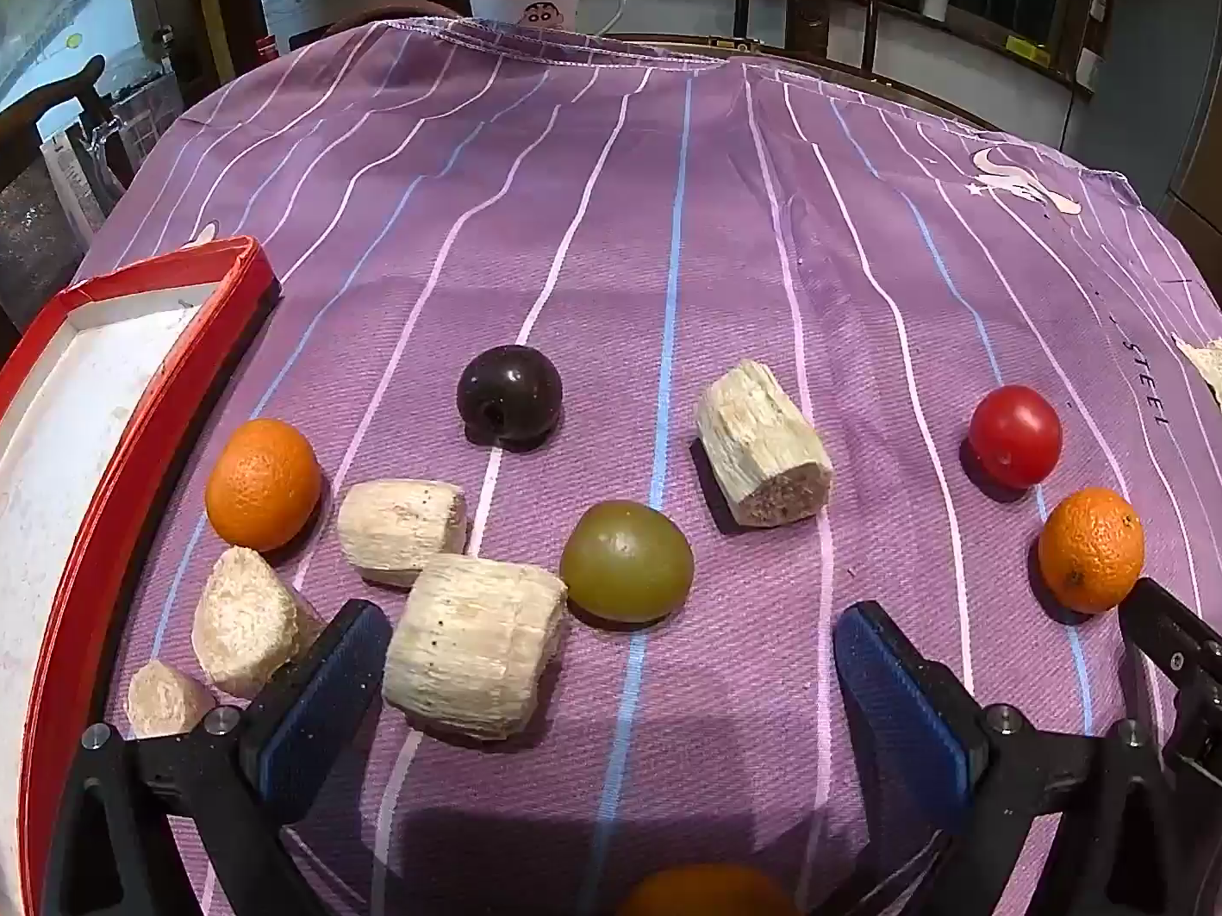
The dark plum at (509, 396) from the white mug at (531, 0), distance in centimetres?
41.0
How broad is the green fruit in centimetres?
2.7
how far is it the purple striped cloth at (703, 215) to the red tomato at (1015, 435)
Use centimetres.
15.4
